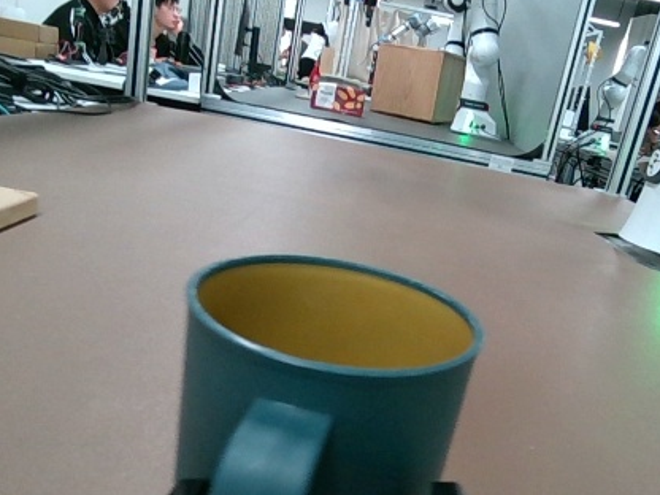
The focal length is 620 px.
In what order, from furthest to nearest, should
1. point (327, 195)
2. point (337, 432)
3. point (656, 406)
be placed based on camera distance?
point (327, 195), point (656, 406), point (337, 432)

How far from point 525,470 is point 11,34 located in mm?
2648

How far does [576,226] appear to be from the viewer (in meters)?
0.929

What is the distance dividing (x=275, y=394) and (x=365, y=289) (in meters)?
0.064

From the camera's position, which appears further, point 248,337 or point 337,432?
point 248,337

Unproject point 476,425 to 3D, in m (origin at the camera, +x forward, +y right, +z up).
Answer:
(0.300, 0.073, -0.089)

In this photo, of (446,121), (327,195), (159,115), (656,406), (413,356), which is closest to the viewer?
(413,356)

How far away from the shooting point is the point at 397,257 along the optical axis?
22.81 inches

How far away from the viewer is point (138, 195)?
643 mm

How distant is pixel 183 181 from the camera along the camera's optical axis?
0.741m

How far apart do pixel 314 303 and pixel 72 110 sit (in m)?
1.072

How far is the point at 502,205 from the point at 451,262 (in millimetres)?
438

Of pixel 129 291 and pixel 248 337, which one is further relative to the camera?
pixel 129 291

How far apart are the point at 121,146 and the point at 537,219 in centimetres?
62.3

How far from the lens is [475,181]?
1221 millimetres

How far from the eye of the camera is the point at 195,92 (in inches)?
81.62

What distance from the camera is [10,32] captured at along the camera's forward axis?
7.859ft

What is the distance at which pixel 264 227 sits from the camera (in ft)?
1.969

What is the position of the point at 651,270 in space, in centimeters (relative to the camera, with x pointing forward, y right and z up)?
(71.8, 38.6, -2.8)

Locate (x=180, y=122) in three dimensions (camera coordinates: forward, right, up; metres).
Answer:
(1.274, -0.303, 0.251)

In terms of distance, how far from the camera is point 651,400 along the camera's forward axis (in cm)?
36.1

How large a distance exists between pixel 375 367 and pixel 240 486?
77 mm

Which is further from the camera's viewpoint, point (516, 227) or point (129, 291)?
point (516, 227)
